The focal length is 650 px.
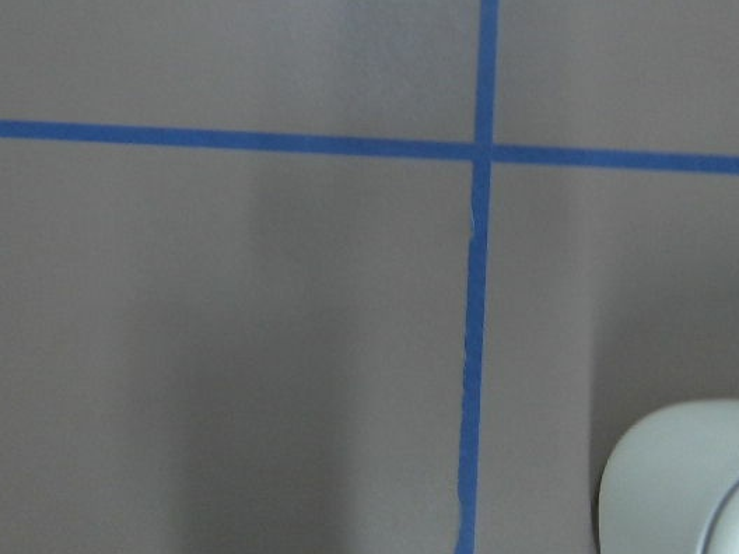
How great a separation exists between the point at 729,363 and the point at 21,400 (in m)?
0.38

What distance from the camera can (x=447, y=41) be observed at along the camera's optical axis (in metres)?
0.35

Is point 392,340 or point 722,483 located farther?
point 392,340

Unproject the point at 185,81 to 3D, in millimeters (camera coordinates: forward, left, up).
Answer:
(356, 102, 108)

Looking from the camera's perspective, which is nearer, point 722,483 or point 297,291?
point 722,483

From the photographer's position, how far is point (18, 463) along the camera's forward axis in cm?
35.2

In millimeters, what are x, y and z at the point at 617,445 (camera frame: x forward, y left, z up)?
(326, -124, -84)

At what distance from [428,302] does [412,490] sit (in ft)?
0.33

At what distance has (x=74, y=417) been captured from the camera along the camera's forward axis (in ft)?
1.16

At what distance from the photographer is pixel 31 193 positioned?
0.36m

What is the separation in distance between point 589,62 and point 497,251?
0.379 feet

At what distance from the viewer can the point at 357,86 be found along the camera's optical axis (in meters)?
0.35

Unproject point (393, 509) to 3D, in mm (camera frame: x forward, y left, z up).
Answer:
(346, -13, -123)

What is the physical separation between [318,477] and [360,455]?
0.083 ft

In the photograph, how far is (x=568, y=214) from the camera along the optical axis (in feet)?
1.14

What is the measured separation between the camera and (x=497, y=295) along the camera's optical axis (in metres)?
0.35

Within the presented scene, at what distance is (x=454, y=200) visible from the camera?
34.9cm

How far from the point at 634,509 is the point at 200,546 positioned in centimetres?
21.8

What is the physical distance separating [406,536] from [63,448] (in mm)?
189

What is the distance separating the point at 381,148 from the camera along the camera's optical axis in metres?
0.35
